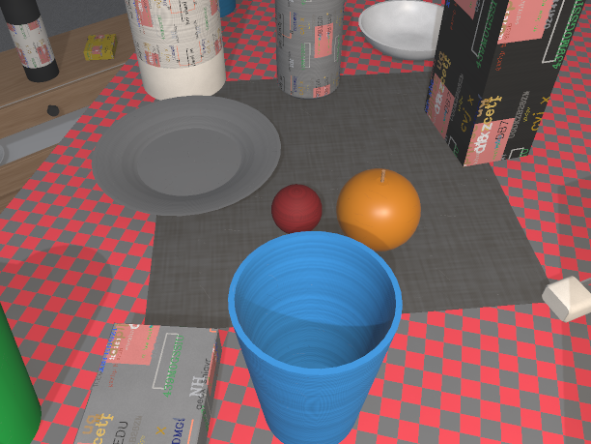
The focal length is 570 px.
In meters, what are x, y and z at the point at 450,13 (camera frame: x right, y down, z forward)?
(0.132, -0.178, 0.479)

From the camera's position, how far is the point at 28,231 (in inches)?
17.97

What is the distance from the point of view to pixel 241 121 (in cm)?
53.6

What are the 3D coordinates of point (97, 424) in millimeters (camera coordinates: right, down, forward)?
(-110, 111, 320)

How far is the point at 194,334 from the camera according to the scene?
0.36m

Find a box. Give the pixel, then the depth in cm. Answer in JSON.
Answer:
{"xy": [150, 405], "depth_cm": 32.7}

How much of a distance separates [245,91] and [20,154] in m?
1.06

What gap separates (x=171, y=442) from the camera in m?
0.31

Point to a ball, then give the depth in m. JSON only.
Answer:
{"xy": [296, 209], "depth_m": 0.425}

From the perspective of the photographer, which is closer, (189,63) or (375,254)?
(375,254)

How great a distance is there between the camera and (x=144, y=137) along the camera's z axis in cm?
52.6

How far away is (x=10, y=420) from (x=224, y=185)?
0.24 metres

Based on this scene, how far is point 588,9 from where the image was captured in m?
0.72

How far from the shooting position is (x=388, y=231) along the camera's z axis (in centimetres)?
40.5

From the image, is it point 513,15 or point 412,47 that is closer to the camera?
point 513,15

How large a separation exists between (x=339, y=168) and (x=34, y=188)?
0.869 ft

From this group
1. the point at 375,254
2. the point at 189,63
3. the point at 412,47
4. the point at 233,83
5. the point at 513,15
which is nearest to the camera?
the point at 375,254

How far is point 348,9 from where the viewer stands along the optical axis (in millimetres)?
719

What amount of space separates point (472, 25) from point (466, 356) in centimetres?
25.6
